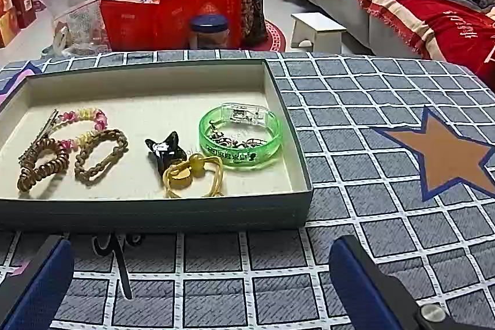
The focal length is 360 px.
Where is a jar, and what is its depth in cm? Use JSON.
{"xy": [207, 28], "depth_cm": 74.6}
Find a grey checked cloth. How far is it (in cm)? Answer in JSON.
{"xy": [245, 320], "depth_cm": 18.8}
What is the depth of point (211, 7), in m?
0.817
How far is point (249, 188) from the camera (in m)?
0.269
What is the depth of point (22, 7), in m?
2.492
